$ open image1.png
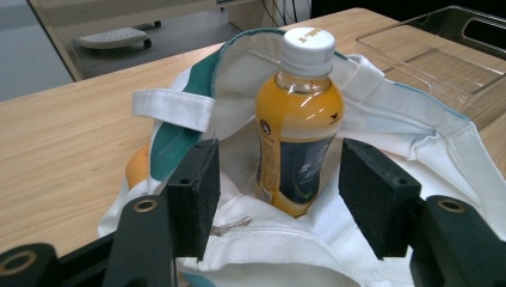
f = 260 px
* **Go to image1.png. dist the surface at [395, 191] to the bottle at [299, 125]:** 9.3 cm
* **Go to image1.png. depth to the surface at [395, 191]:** 6.8 cm
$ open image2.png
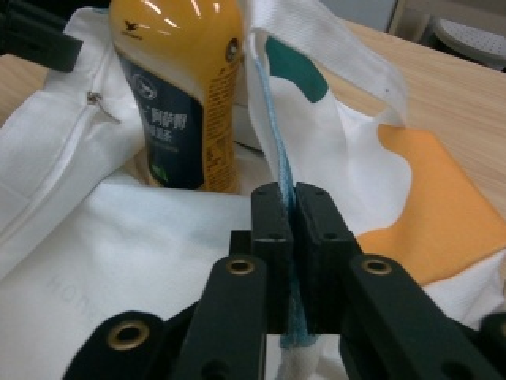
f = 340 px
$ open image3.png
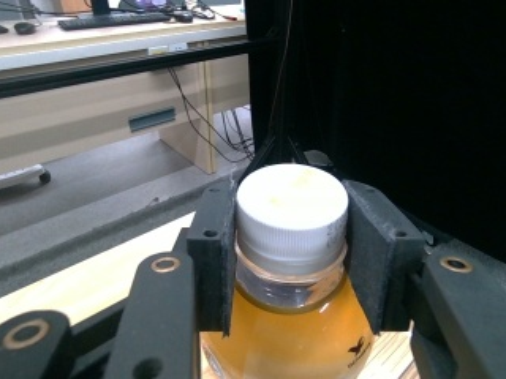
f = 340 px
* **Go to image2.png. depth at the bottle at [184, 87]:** 15.4 cm
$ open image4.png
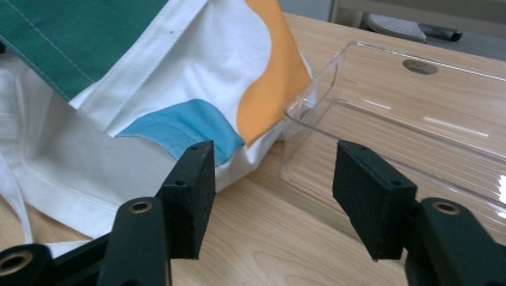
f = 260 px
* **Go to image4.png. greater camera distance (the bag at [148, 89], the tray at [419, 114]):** the tray
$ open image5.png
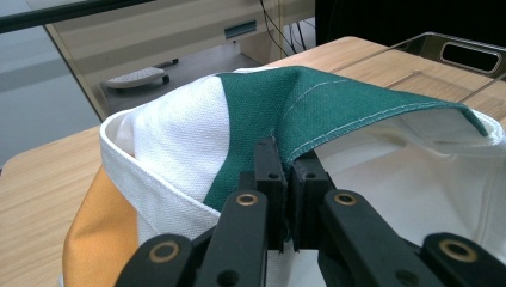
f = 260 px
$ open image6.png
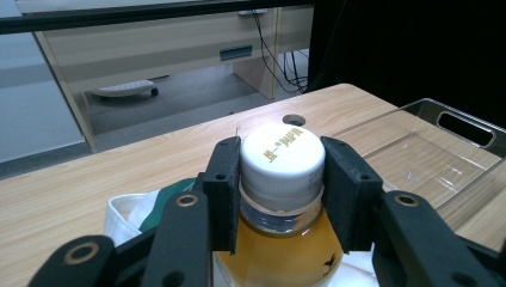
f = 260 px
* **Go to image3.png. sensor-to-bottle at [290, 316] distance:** 8.2 cm
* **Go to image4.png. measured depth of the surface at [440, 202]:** 6.8 cm
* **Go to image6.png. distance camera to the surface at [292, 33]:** 167.2 cm
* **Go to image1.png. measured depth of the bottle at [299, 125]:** 15.7 cm
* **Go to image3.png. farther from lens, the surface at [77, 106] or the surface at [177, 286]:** the surface at [77, 106]
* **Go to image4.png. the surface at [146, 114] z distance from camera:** 20.3 cm
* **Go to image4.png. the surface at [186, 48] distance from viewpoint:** 22.0 cm
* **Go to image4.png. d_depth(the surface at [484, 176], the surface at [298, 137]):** 3.7 cm
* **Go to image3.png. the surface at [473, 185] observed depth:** 116.6 cm
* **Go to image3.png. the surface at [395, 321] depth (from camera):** 7.5 cm
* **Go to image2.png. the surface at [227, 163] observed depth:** 20.6 cm
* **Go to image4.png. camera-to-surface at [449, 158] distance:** 26.6 cm
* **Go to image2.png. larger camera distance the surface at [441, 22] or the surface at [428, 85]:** the surface at [441, 22]
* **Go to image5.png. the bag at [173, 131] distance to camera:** 14.5 cm
